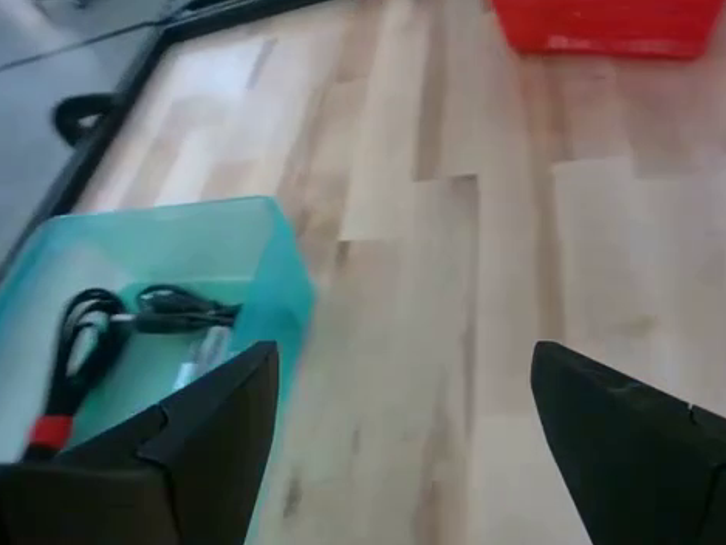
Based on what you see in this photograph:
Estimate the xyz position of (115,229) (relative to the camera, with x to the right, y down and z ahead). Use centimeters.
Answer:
(-16.1, -2.8, 32.5)

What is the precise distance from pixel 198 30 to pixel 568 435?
0.60 metres

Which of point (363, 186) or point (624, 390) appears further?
point (363, 186)

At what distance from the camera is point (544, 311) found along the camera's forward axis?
284 mm

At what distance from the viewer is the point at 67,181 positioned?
44.6cm

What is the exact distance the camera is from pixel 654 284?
0.905ft

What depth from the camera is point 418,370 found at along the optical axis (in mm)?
287

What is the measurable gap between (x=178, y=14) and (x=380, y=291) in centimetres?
44.4

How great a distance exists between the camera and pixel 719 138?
11.96 inches

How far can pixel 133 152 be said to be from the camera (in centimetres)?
47.9

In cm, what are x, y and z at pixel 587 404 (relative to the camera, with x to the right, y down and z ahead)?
(3.8, 2.2, 8.4)

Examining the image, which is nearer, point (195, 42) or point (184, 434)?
point (184, 434)

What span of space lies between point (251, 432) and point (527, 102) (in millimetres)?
350

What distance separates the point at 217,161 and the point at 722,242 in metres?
0.37

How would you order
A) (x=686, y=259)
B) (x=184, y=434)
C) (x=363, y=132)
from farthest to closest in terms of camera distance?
(x=363, y=132), (x=686, y=259), (x=184, y=434)

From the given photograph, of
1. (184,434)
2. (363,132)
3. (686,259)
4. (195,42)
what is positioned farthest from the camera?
(195,42)

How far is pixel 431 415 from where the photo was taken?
10.71 inches

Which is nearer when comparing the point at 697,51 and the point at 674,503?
the point at 674,503

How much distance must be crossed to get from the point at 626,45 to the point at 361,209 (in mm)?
214

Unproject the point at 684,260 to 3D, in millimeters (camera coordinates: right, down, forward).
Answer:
(179, -6, 276)

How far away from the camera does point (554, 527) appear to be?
225mm

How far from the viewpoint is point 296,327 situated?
0.30 metres

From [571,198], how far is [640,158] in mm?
50
